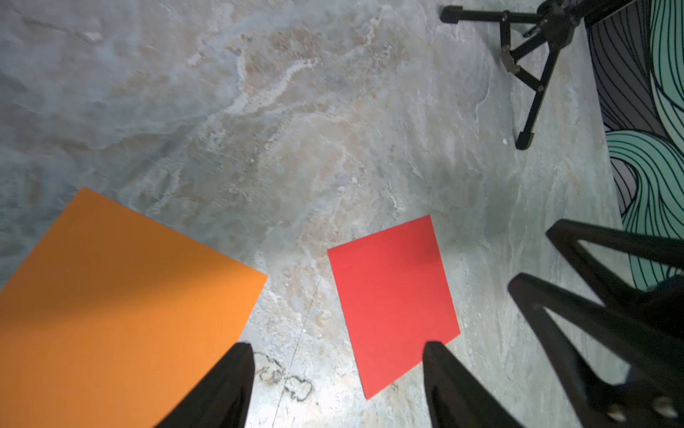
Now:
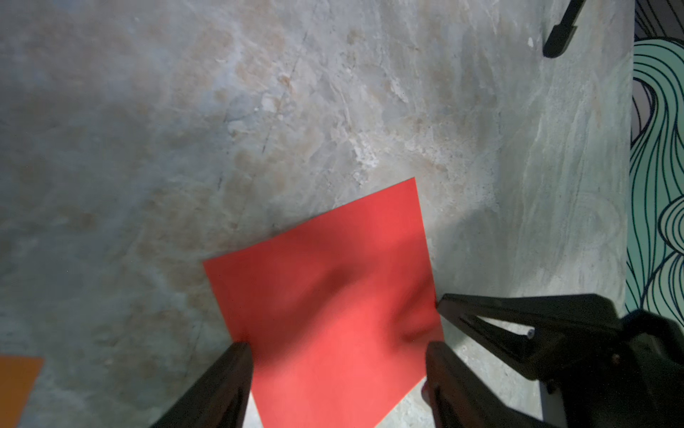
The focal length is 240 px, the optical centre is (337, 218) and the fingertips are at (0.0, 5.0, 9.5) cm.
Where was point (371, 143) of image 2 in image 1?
[402, 198]
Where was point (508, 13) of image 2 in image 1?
[485, 127]
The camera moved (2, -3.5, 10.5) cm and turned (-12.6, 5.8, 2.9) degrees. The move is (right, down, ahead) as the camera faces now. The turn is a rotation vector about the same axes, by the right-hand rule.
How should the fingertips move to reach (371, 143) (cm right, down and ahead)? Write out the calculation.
In image 1: (402, 198)
Lens distortion: small
Without the rotation = (402, 198) rotated by (12.6, -5.8, -2.9) degrees = (376, 141)
Shift in x = 376 − 371 = 5 px, too small to triangulate
Depth by eye ≈ 12.6 cm
Right of the camera ≈ 1.8 cm
Down from the camera ≈ -3.7 cm
Offset = (right, down, depth) − fingertips = (1.8, -3.7, 12.6) − (0.0, 5.0, 9.5) = (1.8, -8.7, 3.1) cm
Between the fingers? no
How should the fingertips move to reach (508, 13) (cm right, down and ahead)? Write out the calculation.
In image 1: (485, 127)
Lens distortion: small
Without the rotation = (485, 127) rotated by (12.6, -5.8, -2.9) degrees = (462, 60)
Shift in y = 60 − 13 = 47 px
Pixels from centre = 60 − 218 = -158 px
Depth = (focal length × move down − pixels from centre × move ahead) / shift = (240 × (-3.5) − (-158) × 10.5) / 47 = (-840 − (-1659)) / 47 = 819 / 47 = 17.4 cm
Right of the camera ≈ 12.4 cm
Down from the camera ≈ -14.0 cm
Offset = (right, down, depth) − fingertips = (12.4, -14.0, 17.4) − (0.0, 5.0, 9.5) = (12.4, -19.0, 7.9) cm
Between the fingers? no
